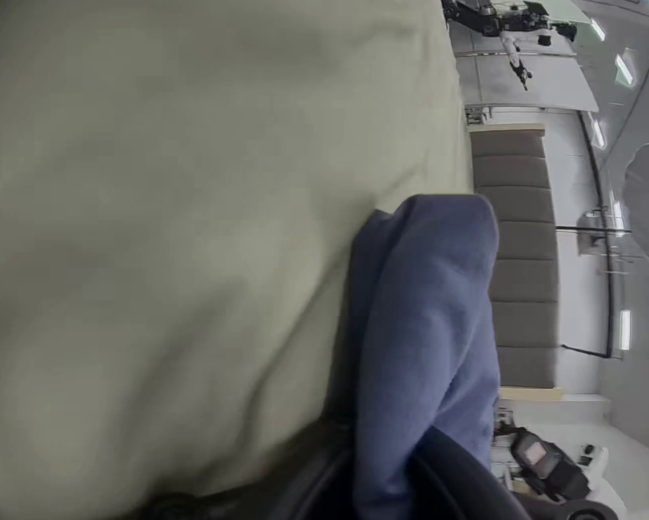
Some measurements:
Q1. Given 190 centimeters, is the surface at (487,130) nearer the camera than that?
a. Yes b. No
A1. a

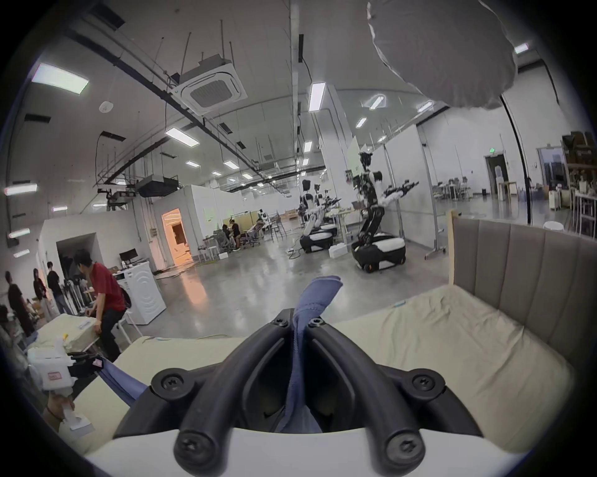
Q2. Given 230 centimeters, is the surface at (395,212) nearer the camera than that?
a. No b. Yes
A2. a

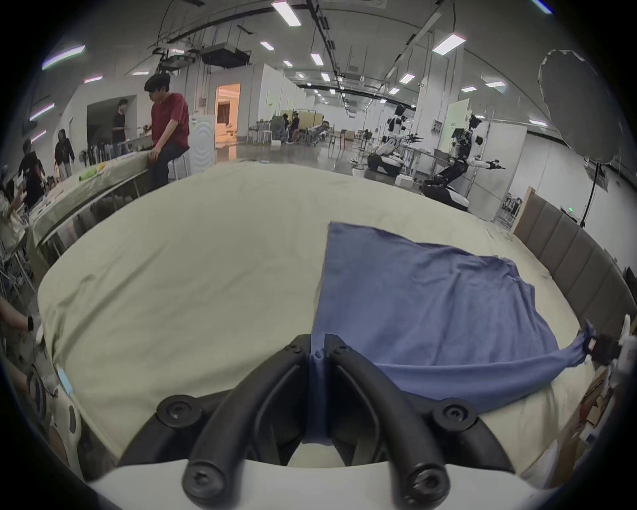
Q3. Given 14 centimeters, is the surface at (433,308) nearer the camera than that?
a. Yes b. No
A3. b

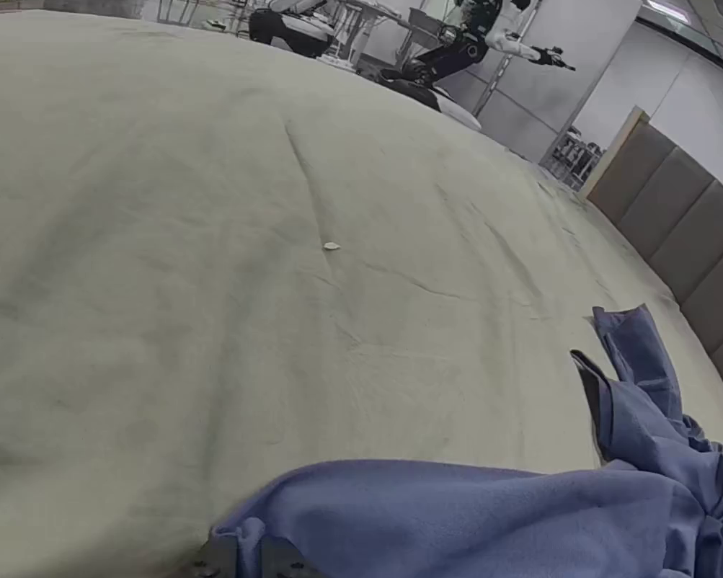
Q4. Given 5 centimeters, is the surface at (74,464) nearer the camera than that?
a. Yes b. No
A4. b

